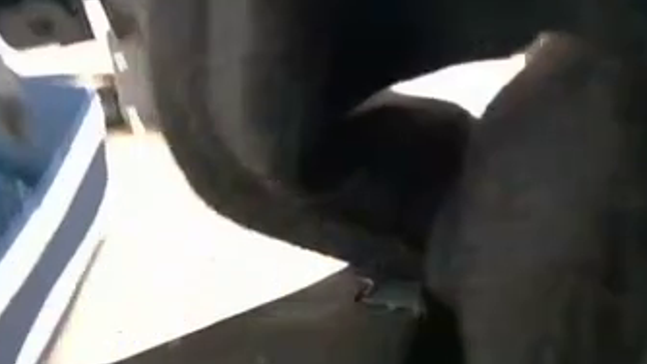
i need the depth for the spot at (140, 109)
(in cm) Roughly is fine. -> 65 cm
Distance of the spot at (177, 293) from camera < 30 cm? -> no
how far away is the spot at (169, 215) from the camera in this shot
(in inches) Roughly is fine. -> 22 in
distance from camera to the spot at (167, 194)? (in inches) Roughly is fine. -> 23 in
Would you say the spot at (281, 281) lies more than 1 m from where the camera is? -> no
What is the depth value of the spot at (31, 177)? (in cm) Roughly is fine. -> 47 cm
